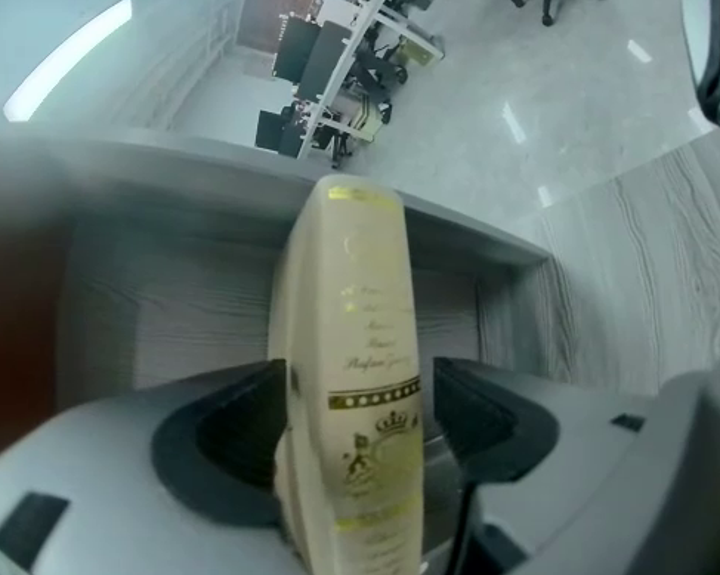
**book visible? Answer in JSON.**
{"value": true}

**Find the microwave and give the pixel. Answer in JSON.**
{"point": null}

